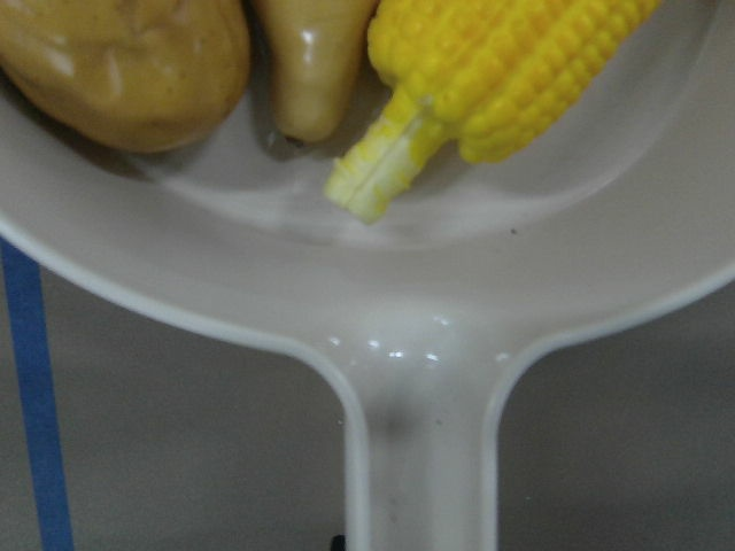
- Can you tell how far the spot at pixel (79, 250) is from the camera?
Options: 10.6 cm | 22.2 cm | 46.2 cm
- 10.6 cm
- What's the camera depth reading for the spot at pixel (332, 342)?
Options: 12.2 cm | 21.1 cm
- 12.2 cm
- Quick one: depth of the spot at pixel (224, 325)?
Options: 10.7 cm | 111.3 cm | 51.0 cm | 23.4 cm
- 10.7 cm
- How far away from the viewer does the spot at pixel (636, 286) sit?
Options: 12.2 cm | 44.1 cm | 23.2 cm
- 12.2 cm
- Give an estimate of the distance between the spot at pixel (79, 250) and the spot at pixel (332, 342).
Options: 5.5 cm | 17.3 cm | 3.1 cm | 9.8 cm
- 5.5 cm
